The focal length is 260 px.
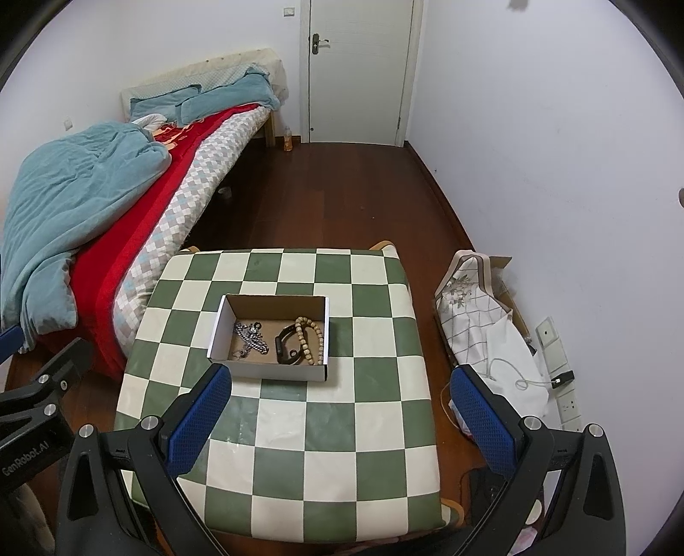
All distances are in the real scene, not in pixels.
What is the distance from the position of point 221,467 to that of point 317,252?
46.8 centimetres

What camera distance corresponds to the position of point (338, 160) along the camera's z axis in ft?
6.201

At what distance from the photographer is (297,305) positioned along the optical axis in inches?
17.46

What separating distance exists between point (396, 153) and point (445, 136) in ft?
2.557

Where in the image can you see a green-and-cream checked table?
[299, 428]

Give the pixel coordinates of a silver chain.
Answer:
[250,338]

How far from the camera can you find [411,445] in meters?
0.346

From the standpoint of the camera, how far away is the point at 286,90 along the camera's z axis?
1666 mm

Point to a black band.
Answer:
(286, 345)

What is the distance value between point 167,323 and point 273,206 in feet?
3.787

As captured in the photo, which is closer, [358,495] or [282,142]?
[358,495]

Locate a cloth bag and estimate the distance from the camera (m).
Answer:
(474, 317), 0.788 m

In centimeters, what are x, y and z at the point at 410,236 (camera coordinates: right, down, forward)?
(37.5, -29.0, 135.4)

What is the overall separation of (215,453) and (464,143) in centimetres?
158.2

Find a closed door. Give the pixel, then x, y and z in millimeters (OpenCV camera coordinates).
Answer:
(358, 73), at (151, -1751, 1588)

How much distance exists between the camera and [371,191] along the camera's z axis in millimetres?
1612

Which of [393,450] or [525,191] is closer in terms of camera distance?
[393,450]

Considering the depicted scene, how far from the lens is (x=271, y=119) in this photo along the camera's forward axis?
183.4 centimetres

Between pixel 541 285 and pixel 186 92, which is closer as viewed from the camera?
pixel 541 285

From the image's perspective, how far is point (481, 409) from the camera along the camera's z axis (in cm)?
8.1

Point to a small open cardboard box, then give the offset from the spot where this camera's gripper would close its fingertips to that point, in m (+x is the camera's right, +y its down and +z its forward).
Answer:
(274,371), offset (-0.099, 0.083, 0.243)

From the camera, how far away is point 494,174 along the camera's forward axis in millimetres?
935

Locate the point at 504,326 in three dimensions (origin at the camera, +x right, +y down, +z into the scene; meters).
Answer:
(0.557, 0.119, 0.765)
